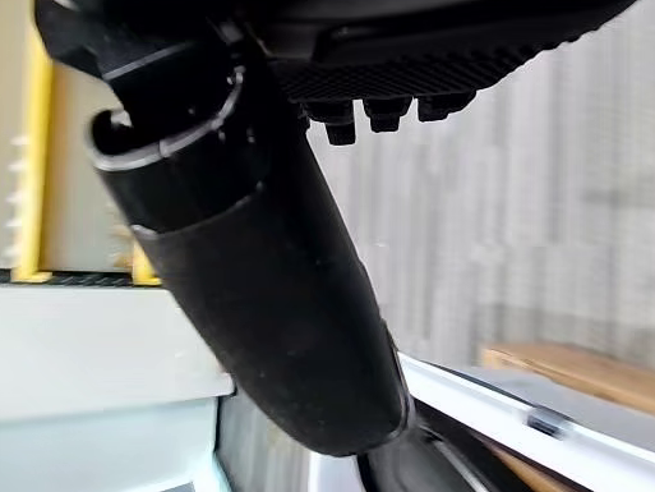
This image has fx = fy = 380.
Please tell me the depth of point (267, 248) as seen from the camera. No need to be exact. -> Roughly 6 cm
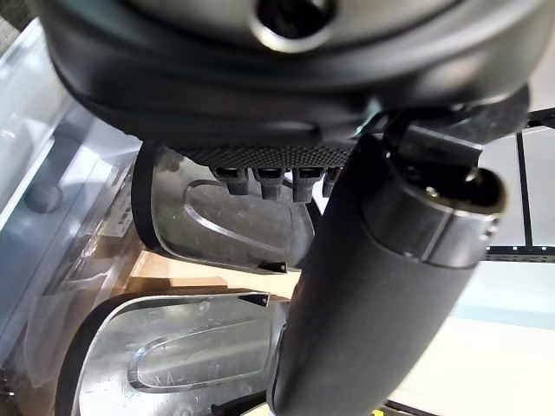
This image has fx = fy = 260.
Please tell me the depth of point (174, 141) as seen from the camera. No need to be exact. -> Roughly 7 cm
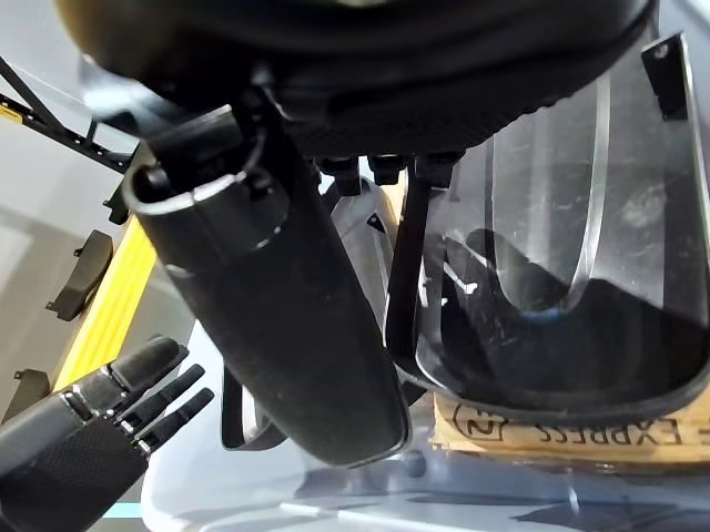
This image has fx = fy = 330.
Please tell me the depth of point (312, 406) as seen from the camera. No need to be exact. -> Roughly 8 cm
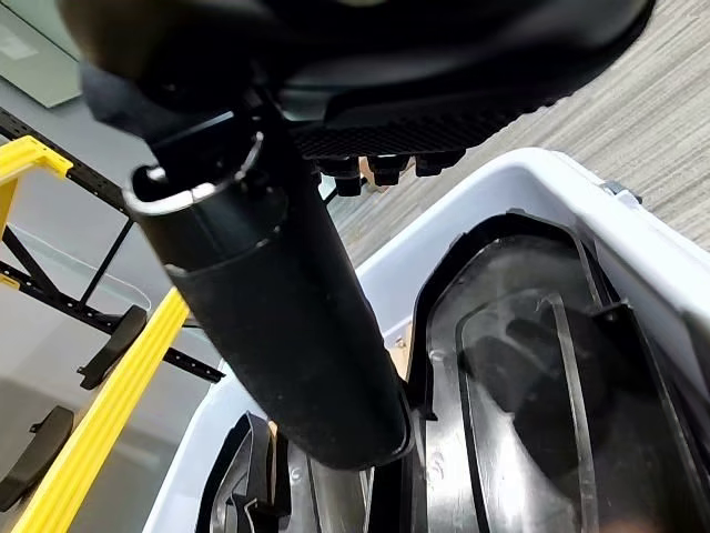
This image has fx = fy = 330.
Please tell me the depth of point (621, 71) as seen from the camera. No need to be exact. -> Roughly 96 cm
